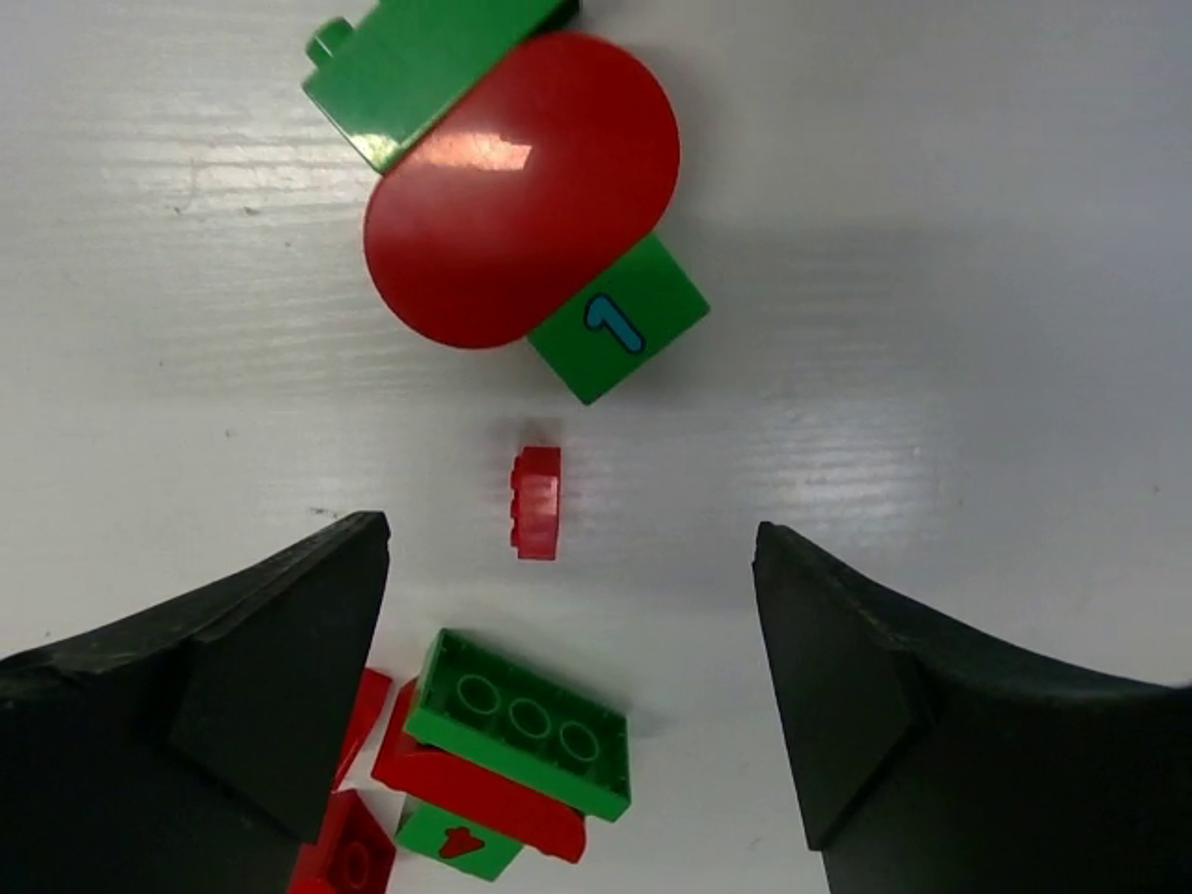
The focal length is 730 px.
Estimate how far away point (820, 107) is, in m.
0.15
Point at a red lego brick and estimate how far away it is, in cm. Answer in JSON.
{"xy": [436, 777], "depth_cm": 18.8}
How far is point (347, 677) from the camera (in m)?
0.13
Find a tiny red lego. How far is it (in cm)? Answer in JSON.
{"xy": [349, 861], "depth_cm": 22.4}
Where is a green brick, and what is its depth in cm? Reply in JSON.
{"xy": [487, 708], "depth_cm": 19.7}
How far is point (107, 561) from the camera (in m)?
0.20
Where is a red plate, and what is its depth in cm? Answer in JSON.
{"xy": [548, 172], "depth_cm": 12.8}
